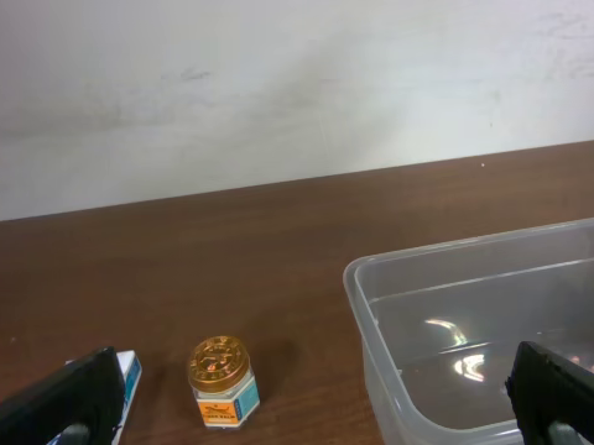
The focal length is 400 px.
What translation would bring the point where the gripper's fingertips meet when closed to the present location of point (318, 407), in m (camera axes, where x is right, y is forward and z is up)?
(0.011, 0.183, -0.095)

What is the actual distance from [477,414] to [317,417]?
106mm

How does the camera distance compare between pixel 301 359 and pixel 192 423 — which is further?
pixel 301 359

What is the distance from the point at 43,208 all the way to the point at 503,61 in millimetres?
717

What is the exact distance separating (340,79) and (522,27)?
28.4 centimetres

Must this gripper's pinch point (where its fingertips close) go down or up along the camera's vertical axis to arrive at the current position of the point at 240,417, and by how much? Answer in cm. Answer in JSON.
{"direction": "down", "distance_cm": 9.4}

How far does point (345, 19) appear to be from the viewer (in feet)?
1.765

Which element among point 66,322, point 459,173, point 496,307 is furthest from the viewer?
point 459,173

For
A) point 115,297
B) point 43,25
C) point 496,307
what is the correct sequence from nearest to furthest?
1. point 496,307
2. point 115,297
3. point 43,25

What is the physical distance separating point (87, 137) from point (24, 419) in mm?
574

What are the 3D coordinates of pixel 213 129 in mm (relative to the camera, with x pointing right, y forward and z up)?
(-118, 582, 133)

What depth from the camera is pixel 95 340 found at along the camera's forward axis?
14.20 inches

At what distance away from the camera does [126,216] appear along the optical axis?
574 mm

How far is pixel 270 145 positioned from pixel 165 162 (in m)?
0.154

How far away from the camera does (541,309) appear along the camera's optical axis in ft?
0.973

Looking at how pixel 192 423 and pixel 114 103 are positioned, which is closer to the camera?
pixel 192 423

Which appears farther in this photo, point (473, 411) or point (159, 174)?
point (159, 174)

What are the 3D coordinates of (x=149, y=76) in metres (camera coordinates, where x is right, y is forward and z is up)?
(-0.194, 0.540, 0.193)

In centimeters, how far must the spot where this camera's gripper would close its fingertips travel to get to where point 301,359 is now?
23.5

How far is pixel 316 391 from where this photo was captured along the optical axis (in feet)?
0.949

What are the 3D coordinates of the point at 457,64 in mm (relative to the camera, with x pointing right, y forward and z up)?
(239, 584, 235)

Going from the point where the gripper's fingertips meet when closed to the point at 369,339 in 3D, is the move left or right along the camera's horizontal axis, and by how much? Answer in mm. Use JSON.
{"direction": "right", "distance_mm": 32}

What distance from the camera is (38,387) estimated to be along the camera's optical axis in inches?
2.95

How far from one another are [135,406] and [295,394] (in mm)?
116

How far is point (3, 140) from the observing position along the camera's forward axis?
21.80 inches

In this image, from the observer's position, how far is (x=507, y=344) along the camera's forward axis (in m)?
0.305

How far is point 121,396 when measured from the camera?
0.323 ft
